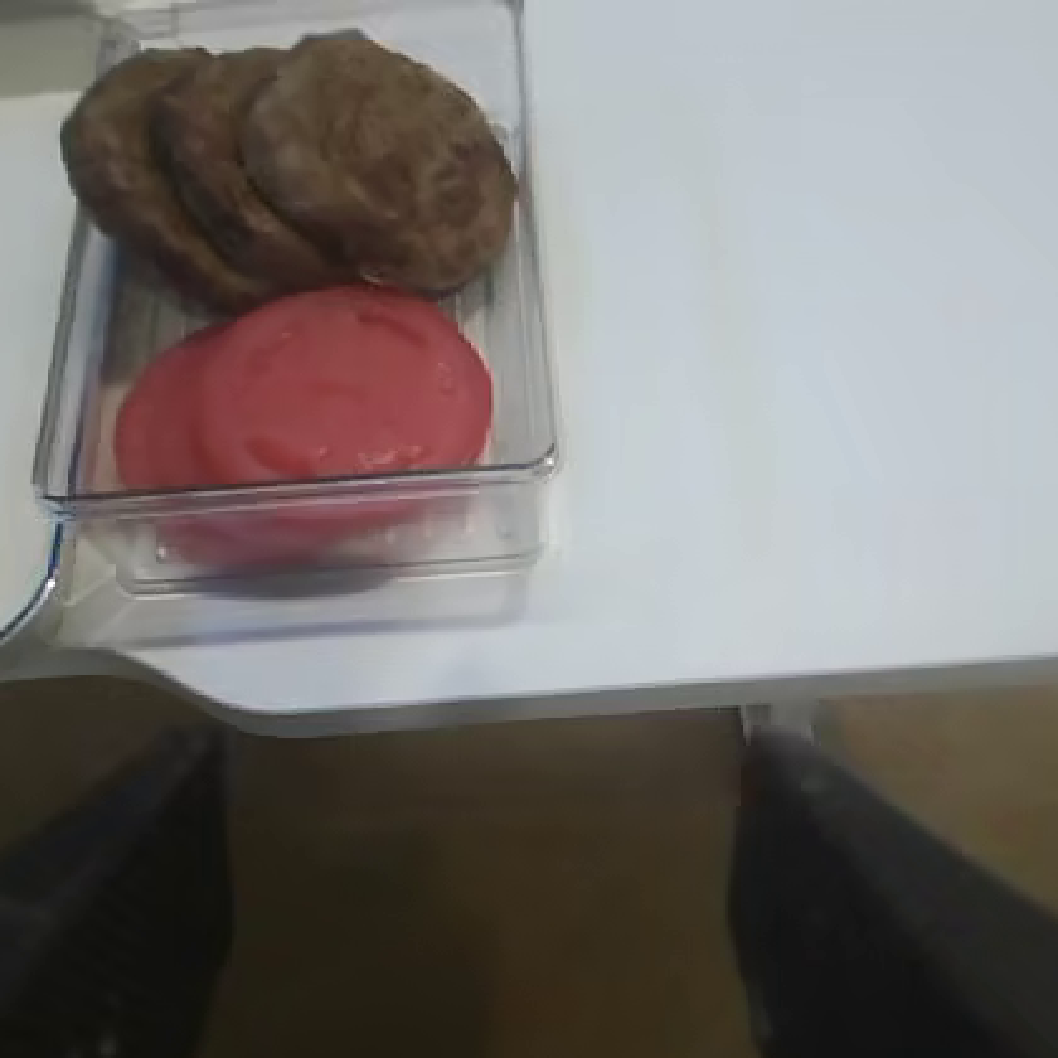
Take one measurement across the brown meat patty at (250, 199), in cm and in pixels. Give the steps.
Physical size ≈ 6.7 cm
Edge pixels: (209, 58), (275, 283)
Size in the image = √((275 - 209)² + (283 - 58)²) = 234 px
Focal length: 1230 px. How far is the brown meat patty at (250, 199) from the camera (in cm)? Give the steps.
Depth = focal length × physical size / size in the image = 1230 × 6.7 / 234 = 35.2 cm
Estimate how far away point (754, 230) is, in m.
0.404
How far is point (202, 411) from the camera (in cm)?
34.3
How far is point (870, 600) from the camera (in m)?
0.335
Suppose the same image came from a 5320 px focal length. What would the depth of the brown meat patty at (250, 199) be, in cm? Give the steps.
Depth = focal length × physical size / size in the image = 5320 × 6.7 / 234 = 152.3 cm
